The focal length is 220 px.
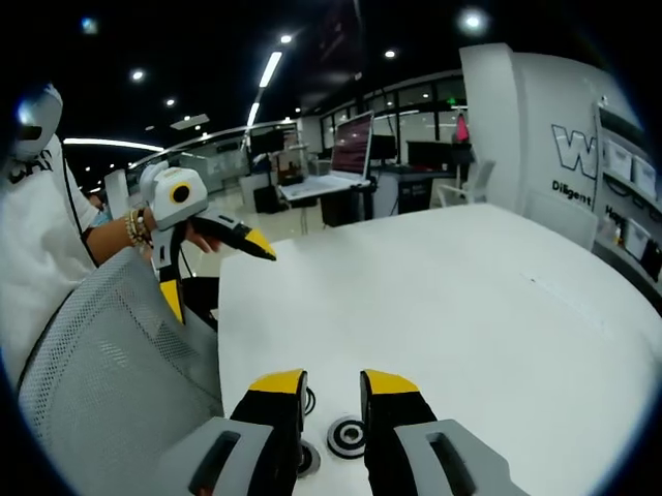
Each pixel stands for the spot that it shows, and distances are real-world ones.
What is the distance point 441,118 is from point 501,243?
10.304ft

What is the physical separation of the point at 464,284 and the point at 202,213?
44.3 centimetres

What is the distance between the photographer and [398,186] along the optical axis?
188.7 centimetres

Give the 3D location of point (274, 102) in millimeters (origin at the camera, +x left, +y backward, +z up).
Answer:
(1235, -3564, 3313)

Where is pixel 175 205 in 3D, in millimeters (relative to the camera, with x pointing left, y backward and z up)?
(189, -205, 67)

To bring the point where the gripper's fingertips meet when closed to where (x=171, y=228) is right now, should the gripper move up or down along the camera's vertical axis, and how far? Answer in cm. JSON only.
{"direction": "up", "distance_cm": 10.3}

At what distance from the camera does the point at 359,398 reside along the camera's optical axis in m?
0.200

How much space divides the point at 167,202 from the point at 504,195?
2159mm

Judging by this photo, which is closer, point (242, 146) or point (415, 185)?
point (415, 185)

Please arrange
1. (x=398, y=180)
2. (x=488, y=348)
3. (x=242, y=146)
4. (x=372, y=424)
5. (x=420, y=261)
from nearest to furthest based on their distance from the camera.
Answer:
(x=372, y=424) < (x=488, y=348) < (x=420, y=261) < (x=398, y=180) < (x=242, y=146)

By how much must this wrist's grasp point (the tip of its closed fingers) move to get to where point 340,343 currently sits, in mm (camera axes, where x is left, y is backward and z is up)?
(-5, -145, -45)

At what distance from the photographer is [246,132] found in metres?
4.257

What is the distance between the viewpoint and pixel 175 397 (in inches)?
6.31

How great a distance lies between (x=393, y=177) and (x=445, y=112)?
191.8cm

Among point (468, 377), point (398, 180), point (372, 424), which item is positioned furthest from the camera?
point (398, 180)

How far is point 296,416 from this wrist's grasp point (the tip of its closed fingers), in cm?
6.3

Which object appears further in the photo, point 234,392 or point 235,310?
point 235,310

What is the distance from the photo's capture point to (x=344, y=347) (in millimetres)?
265

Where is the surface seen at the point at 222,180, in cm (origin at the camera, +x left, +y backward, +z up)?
(263.9, -447.9, 193.7)

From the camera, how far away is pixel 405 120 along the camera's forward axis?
307.9cm

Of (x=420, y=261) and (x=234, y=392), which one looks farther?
(x=420, y=261)

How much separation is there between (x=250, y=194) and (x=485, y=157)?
3.495 meters

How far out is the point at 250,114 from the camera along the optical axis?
3.791 metres

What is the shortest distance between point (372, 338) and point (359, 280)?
137 millimetres

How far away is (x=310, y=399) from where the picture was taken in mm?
202

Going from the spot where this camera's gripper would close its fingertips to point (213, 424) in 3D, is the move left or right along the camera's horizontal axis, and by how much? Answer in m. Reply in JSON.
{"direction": "left", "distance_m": 0.043}

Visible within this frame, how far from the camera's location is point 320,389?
0.699ft
